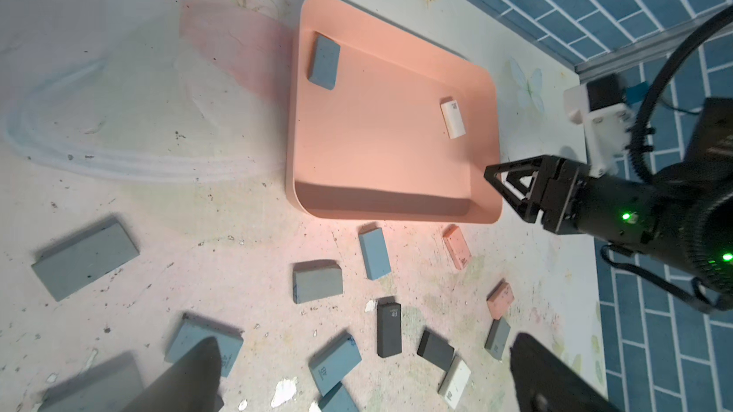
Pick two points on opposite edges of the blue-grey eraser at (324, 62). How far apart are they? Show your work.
True span ~ 5.0 cm
Endpoints: (321, 86), (328, 38)
Apparent span = sqrt((328 - 321)**2 + (86 - 38)**2) = 49 px
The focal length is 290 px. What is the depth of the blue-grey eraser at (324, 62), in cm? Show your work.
Depth = focal length * true span / apparent span = 290 * 5.0 / 49 = 29.6 cm
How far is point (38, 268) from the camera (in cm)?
17.1
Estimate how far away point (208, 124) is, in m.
0.24
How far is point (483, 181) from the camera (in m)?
0.39
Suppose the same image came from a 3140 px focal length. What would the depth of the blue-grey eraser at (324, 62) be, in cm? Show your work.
Depth = focal length * true span / apparent span = 3140 * 5.0 / 49 = 320.4 cm
